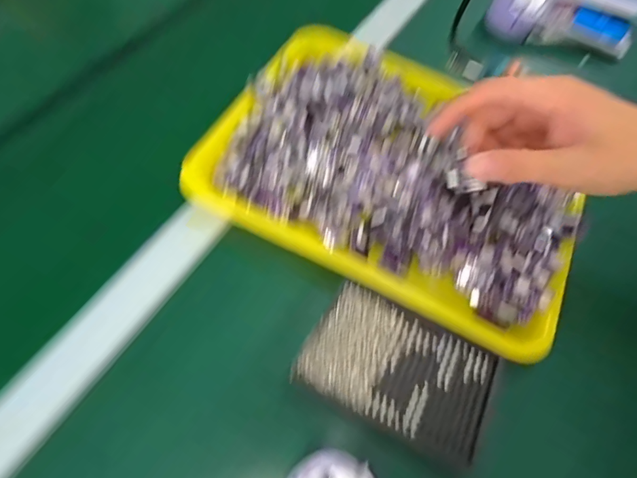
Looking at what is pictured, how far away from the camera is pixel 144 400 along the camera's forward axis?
44.8cm

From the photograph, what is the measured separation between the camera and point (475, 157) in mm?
280

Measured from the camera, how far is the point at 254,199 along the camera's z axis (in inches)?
14.85

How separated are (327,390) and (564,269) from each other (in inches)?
8.72

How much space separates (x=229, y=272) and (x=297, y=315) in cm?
10.7

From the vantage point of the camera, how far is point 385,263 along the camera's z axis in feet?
1.133

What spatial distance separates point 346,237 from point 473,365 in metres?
0.144

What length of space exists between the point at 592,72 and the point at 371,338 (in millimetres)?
478

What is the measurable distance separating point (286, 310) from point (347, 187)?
0.238m

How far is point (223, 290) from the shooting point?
537mm

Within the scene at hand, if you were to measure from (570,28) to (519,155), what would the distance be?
1.213 feet

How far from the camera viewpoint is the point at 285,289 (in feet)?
1.815

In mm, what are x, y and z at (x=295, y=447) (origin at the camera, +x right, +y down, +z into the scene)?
(-27, 244, 482)

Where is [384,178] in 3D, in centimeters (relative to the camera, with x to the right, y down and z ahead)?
(5.9, -5.4, 36.6)

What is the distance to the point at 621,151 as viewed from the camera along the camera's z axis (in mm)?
250

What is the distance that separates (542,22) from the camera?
0.516 meters

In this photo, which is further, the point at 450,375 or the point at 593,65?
the point at 593,65

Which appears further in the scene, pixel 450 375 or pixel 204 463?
pixel 204 463

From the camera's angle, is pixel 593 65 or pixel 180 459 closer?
pixel 180 459

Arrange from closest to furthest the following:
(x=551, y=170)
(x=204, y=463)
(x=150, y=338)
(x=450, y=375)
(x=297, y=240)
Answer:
(x=551, y=170), (x=450, y=375), (x=297, y=240), (x=204, y=463), (x=150, y=338)

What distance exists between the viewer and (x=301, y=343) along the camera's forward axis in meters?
0.544

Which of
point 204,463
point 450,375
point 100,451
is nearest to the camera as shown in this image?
point 450,375

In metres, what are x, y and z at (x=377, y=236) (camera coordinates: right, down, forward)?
(0.052, -0.002, 0.361)
